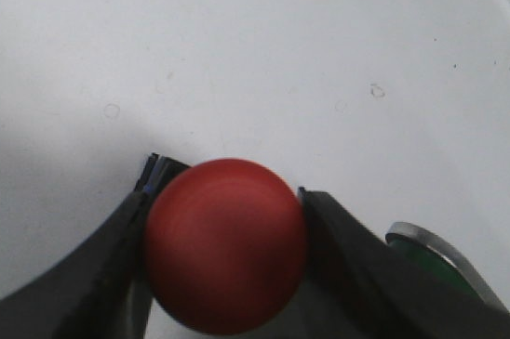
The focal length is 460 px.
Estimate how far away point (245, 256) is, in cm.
10.3
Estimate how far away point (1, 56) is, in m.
0.151
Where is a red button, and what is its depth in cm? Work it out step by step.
Position in the image: (225, 241)
Edges: (225, 159), (225, 333)
Apparent size = 333 − 159 = 174 px
Actual size ≈ 4.0 cm
Depth = focal length × actual size / apparent size = 460 × 4.0 / 174 = 10.6 cm
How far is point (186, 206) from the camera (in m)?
0.105
